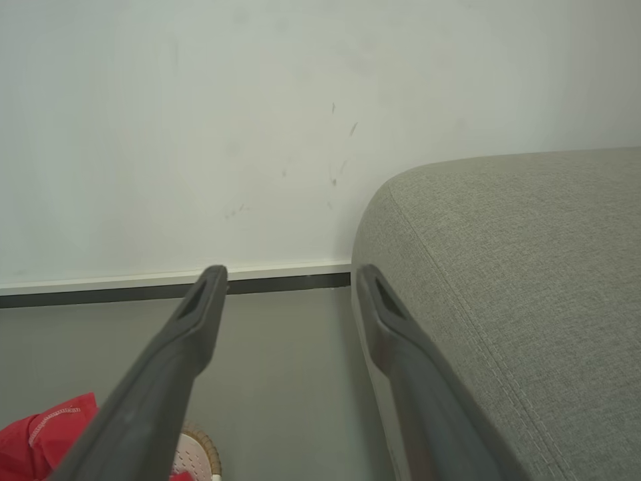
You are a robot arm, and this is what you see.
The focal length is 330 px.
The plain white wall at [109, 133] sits 20.7in from the camera.
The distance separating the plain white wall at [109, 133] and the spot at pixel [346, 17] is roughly 16.2in.
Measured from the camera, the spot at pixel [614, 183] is 13.4in away.
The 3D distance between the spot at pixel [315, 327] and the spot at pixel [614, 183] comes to 19.7in.
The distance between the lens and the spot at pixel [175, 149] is 21.7in.
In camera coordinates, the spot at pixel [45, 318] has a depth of 26.4in.
